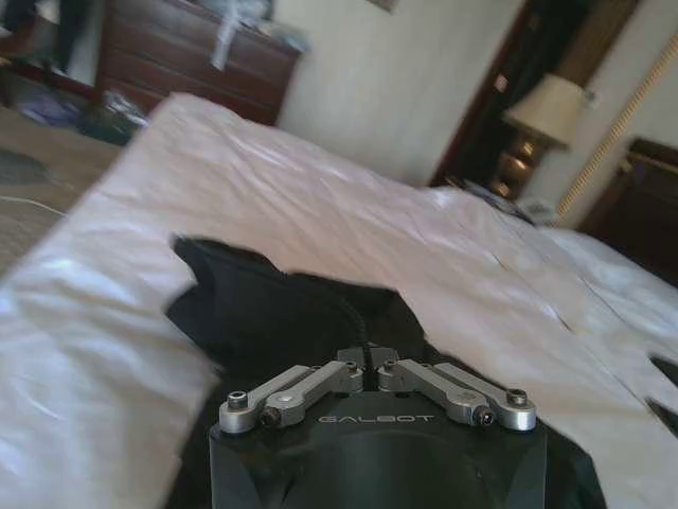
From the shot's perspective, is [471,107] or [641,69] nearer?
[641,69]

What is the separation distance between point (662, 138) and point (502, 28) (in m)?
1.94

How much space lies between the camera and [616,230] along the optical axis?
210.4 centimetres

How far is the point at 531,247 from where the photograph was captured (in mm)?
1382

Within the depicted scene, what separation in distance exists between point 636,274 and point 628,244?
1.367 ft

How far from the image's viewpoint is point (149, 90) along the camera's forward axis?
2.69 metres

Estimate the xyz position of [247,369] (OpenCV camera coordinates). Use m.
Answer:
(-0.095, 0.111, 0.423)

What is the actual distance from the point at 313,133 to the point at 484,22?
166.8cm

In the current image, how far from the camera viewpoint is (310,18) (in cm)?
312.0

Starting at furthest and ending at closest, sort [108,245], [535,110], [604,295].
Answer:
[535,110] → [604,295] → [108,245]

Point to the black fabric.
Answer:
(274, 308)

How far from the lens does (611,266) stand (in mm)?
1693

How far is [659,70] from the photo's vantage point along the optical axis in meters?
2.16

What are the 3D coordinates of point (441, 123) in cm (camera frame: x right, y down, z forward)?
(90.4, -123.0, 375.4)

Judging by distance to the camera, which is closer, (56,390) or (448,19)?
(56,390)

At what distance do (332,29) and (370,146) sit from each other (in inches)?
38.90

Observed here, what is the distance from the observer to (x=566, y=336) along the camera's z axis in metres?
0.93

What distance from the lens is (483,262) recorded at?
3.908 ft
